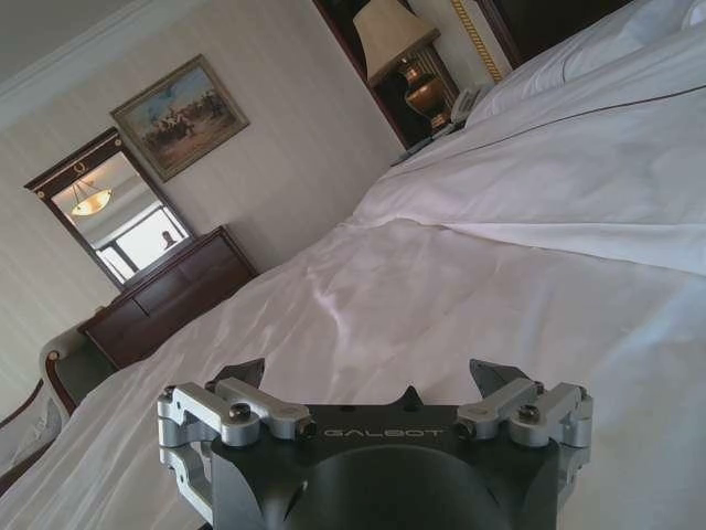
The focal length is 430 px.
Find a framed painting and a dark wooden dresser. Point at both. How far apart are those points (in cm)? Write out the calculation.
Framed painting: pixel (180, 118), depth ≈ 317.4 cm
Dark wooden dresser: pixel (204, 273), depth ≈ 289.7 cm
Gap across the image ≈ 117.2 cm
Depth gap = 317.4 - 289.7 = 27.7 cm
Straight-line distance = sqrt(gap across the image^2 + depth gap^2) = sqrt(117.2^2 + 27.7^2) = 120.4 cm
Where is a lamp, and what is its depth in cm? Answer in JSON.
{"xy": [391, 32], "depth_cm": 206.0}
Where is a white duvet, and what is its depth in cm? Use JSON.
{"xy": [537, 243], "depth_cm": 44.4}
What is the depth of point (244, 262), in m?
2.950
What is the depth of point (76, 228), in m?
3.090
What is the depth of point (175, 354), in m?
1.146
